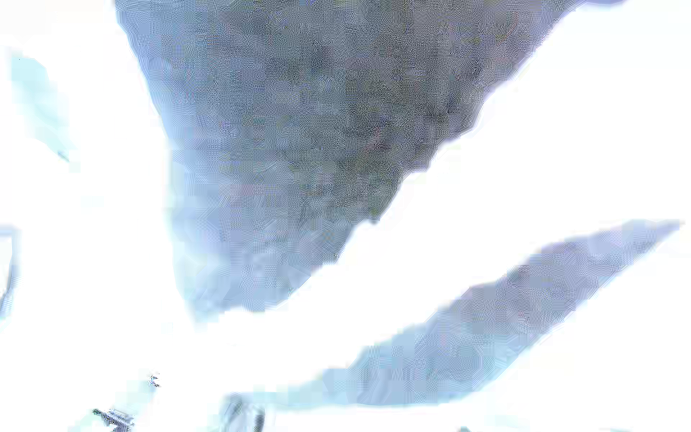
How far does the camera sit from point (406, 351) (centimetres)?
Approx. 14.8 cm.
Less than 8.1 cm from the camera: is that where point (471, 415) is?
No.
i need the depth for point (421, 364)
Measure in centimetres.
Approx. 14.6 cm.
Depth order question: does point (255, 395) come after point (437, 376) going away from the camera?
No.
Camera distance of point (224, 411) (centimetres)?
Approx. 6.0 cm.
